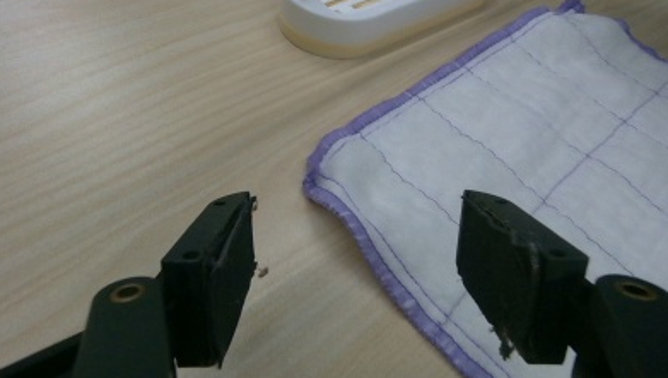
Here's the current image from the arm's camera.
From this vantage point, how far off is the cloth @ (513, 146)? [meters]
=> 0.191 m
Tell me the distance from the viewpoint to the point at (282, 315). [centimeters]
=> 13.2 cm
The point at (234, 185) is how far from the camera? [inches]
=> 6.2 in
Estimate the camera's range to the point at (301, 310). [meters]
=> 0.134 m
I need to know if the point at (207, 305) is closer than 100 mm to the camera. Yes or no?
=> yes
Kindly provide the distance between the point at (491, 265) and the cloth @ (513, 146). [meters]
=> 0.127 m
